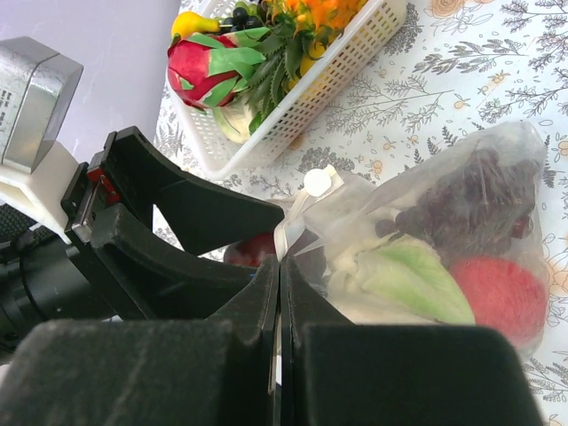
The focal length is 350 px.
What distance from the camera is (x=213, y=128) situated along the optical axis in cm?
54.0

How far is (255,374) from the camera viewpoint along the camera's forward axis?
4.9 centimetres

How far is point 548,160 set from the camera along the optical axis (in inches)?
12.58

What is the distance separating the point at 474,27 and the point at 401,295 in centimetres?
32.1

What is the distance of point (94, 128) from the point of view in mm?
732

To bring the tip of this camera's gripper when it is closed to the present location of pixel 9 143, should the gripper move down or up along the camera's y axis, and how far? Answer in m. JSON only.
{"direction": "up", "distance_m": 0.047}

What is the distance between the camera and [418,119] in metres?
0.40

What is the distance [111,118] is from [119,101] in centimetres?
4.1

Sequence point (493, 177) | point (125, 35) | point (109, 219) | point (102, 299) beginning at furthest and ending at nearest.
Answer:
point (125, 35) > point (493, 177) > point (102, 299) > point (109, 219)

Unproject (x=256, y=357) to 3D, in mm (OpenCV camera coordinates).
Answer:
(-4, 19, 46)

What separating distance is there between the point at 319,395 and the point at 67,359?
0.93 inches

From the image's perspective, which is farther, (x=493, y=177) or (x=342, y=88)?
(x=342, y=88)

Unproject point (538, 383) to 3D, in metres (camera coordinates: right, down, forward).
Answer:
(0.227, 0.150, 0.309)

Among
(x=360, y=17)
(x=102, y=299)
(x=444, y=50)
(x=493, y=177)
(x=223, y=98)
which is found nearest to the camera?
(x=102, y=299)

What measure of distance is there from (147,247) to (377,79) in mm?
398

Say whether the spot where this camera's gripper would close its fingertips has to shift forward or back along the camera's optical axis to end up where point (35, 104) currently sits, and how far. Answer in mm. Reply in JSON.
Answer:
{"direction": "back", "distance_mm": 22}

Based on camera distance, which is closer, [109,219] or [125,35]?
[109,219]

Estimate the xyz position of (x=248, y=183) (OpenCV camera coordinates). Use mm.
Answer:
(-60, -55, 575)

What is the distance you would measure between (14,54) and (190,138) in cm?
39.6

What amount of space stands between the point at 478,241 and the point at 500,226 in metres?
0.02

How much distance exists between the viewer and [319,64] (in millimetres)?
366

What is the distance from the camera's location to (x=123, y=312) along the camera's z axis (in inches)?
6.59

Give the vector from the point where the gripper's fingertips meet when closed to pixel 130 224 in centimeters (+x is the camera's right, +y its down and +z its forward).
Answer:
(-5.7, -1.6, -1.7)

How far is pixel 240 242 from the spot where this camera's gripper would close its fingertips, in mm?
120

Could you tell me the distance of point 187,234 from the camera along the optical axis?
0.804ft

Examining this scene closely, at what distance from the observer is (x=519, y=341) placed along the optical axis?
0.942 ft

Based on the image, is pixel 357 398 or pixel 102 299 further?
pixel 102 299
